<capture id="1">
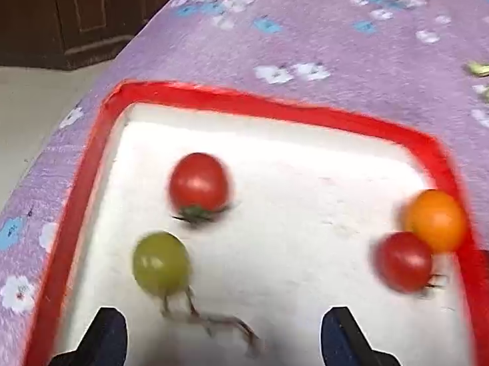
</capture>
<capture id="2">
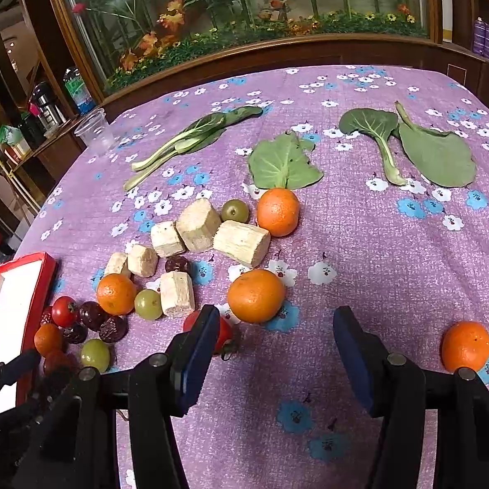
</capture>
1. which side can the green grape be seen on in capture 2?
left
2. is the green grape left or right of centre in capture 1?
left
